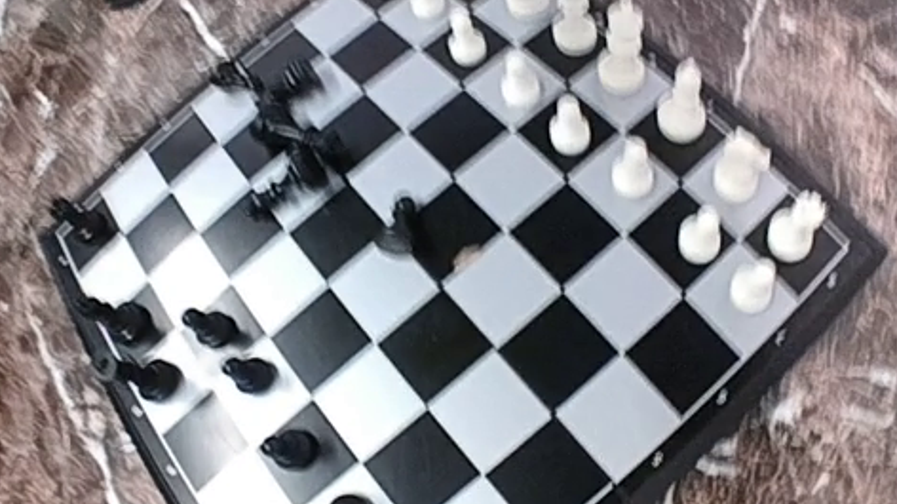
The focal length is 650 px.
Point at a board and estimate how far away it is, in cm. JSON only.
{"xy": [515, 385], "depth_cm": 22.8}
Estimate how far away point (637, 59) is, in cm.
24.3
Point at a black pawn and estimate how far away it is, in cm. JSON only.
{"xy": [291, 447], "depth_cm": 22.8}
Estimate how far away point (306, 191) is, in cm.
26.9
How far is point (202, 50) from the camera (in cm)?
33.3
